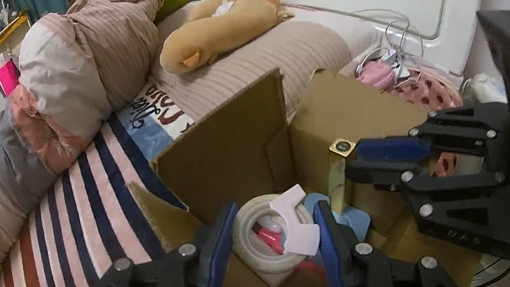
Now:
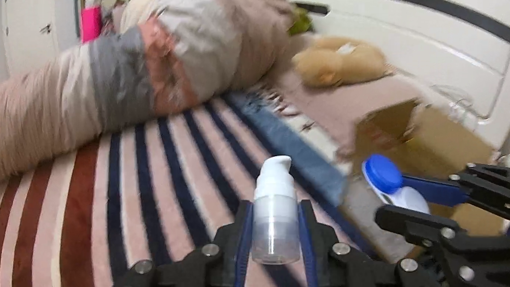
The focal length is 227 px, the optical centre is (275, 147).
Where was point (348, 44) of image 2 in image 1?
[224, 3]
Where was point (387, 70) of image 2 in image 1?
[282, 13]
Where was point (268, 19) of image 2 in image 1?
[118, 18]
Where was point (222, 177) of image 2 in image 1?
[109, 232]
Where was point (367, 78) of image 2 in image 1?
[250, 36]
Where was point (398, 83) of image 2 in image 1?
[293, 28]
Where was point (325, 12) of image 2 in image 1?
out of view
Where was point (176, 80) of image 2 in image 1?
[56, 133]
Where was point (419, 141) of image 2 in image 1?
[304, 136]
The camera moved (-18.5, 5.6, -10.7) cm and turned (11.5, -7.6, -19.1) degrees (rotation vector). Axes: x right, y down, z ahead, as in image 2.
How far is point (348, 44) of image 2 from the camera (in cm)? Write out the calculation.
Same point in image 1: (224, 3)
Lens distortion: too large to triangulate
Depth ≈ 66.5 cm
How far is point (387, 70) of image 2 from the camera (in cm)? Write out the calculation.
Same point in image 1: (282, 13)
Lens distortion: too large to triangulate
Depth ≈ 63.9 cm
